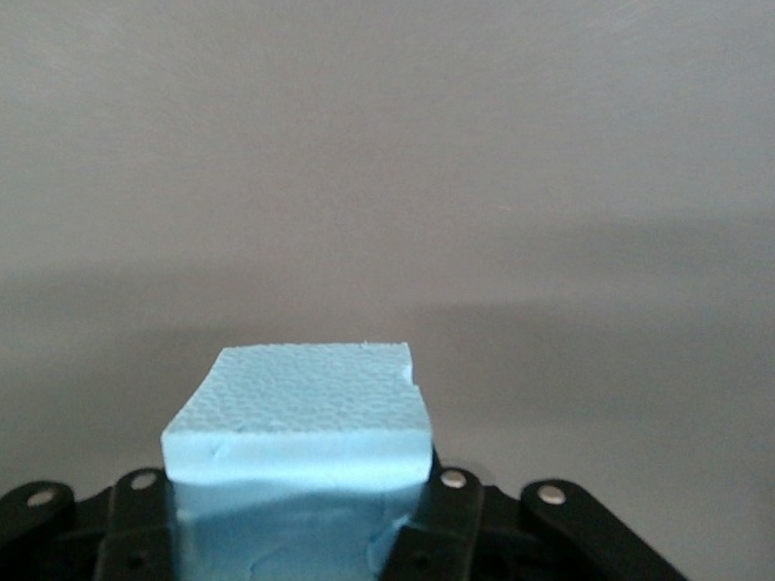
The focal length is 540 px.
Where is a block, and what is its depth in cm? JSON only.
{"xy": [297, 450], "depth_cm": 13.0}
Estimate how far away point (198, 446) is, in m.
0.13
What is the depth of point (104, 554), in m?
0.09
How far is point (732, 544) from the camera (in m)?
0.33
